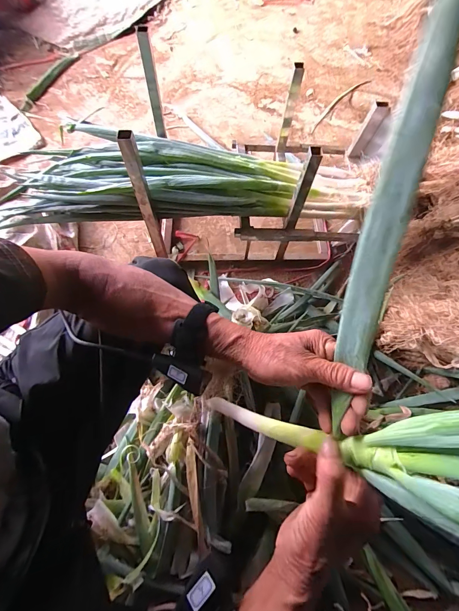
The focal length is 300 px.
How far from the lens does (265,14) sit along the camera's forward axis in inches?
60.60

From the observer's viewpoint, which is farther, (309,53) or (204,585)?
(309,53)

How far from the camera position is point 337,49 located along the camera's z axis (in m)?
1.425

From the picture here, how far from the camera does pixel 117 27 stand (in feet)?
4.531

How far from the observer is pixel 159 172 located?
0.711m

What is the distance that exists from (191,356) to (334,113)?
1.366 meters

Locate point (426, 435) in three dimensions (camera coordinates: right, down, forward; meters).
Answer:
(0.151, 0.099, 0.231)

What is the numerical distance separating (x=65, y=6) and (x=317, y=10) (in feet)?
4.228

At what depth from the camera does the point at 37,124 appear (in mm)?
1157

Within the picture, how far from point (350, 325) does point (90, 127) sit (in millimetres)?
871

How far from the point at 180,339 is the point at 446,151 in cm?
121.6

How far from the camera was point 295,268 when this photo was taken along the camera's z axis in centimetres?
95.6

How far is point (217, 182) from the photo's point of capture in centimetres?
69.9

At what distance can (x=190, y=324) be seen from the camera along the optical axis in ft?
1.102

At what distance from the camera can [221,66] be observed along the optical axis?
4.410 feet

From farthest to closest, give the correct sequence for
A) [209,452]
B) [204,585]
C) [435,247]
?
[435,247] > [209,452] > [204,585]

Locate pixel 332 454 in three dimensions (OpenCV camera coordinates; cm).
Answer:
(9.6, 13.7, 28.1)

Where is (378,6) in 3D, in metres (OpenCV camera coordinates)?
(0.857, -1.723, 1.606)

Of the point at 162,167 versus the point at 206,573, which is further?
the point at 162,167

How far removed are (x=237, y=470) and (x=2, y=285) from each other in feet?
1.962

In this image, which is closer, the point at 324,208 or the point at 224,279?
the point at 324,208

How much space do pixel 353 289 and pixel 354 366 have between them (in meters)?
0.077

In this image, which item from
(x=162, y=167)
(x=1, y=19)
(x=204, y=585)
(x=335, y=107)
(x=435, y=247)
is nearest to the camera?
(x=204, y=585)
